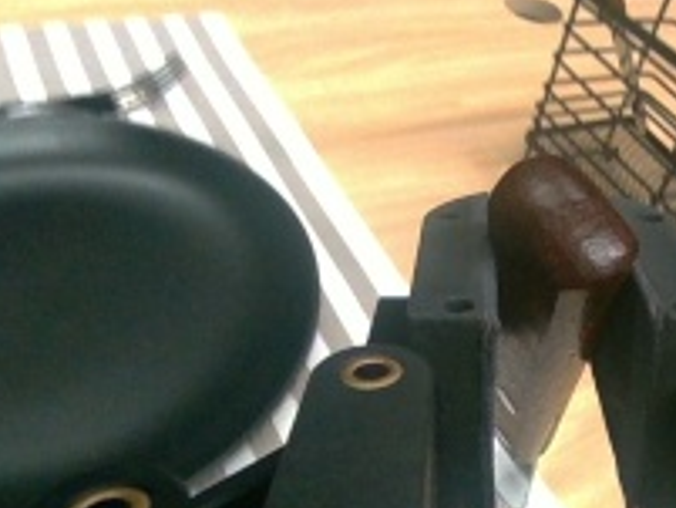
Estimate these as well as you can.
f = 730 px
Operator: Can you estimate how far point 607,264 is from point 529,220? Give it in centimeters. No need to be exact.
Robot: 1 centimetre.
Operator: Need depth of point 607,264 from the camera.
Options: 2 centimetres | 5 centimetres | 8 centimetres | 3 centimetres
Robot: 8 centimetres
Operator: Point 479,176 is how far from the camera?
Options: 19 centimetres | 9 centimetres | 40 centimetres | 4 centimetres
Robot: 40 centimetres
Operator: Compute the norm of the vector from point 344,237 to point 58,237.
Options: 6 centimetres | 12 centimetres | 3 centimetres
Robot: 12 centimetres
Operator: Give me the depth of point 344,237.
Options: 74 centimetres | 36 centimetres | 154 centimetres
Robot: 36 centimetres
